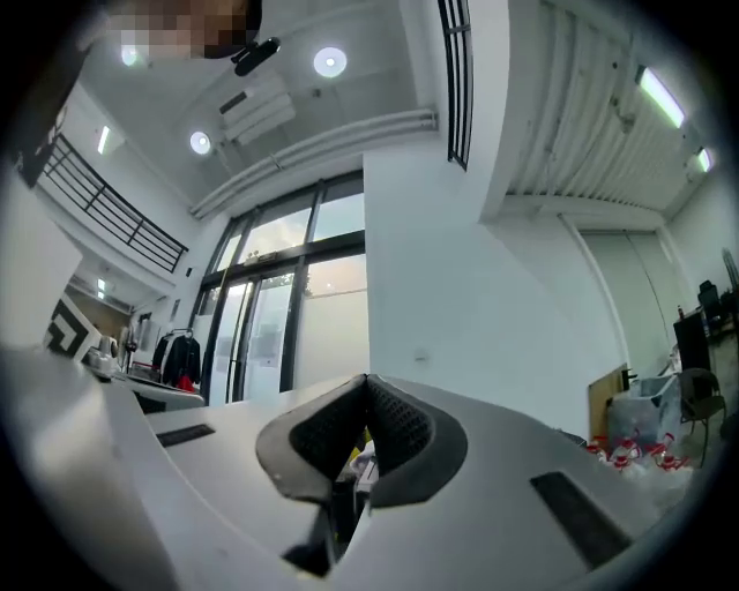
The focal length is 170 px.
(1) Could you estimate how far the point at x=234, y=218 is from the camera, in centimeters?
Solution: In this image, the depth of the point at x=234, y=218 is roughly 360.9 centimeters.
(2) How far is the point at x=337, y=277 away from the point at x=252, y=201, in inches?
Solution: The point at x=252, y=201 lies at a distance from the point at x=337, y=277 of about 127.9 inches.
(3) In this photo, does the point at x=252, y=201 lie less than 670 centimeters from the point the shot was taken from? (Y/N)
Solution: Y
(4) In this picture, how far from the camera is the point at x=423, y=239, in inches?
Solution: From the viewpoint of this photo, the point at x=423, y=239 is 62.0 inches away.
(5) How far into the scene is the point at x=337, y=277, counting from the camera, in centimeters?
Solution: The point at x=337, y=277 has a depth from the camera of 204.7 centimeters.
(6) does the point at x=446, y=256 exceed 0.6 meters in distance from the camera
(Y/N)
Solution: Y
